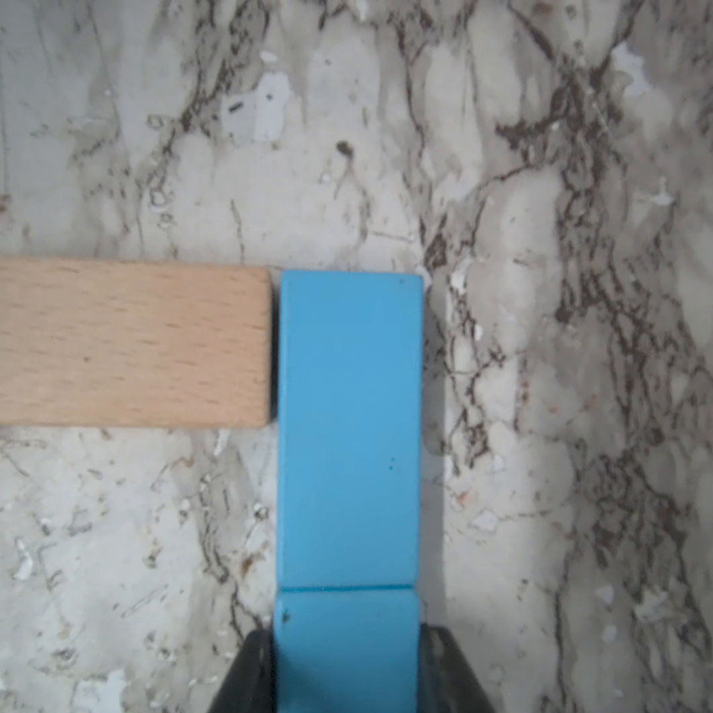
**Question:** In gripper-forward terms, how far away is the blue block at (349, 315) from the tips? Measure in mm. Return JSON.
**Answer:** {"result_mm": 23}

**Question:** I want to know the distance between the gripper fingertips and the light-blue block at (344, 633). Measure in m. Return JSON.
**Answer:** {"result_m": 0.012}

